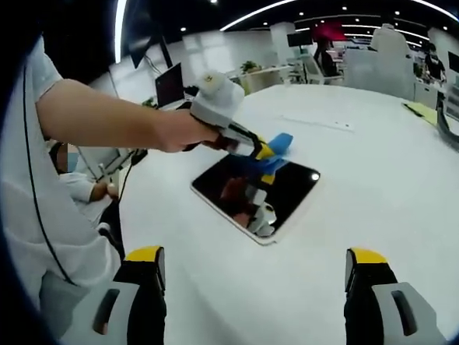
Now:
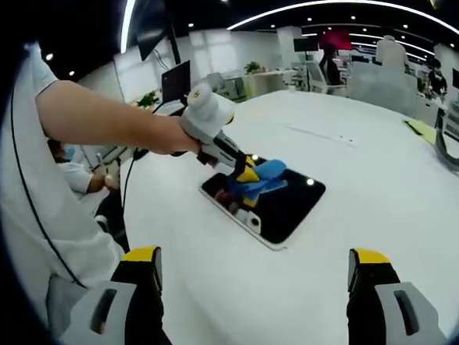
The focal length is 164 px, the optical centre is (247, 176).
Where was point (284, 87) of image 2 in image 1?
[280, 82]
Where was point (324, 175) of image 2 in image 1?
[320, 163]
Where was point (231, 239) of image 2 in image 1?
[219, 235]
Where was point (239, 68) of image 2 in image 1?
[235, 68]
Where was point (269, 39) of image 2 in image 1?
[263, 37]
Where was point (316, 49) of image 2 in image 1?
[310, 43]
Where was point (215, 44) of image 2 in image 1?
[209, 47]
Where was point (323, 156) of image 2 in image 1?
[318, 144]
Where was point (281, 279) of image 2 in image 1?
[271, 277]
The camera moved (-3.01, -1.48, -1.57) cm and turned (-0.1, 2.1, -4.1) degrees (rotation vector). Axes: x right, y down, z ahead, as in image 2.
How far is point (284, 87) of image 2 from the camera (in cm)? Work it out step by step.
Same point in image 1: (280, 82)
Lens distortion: too large to triangulate
Estimated depth ≈ 392.4 cm
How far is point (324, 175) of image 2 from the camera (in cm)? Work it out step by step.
Same point in image 1: (320, 163)
Lens distortion: too large to triangulate
Estimated depth ≈ 31.5 cm
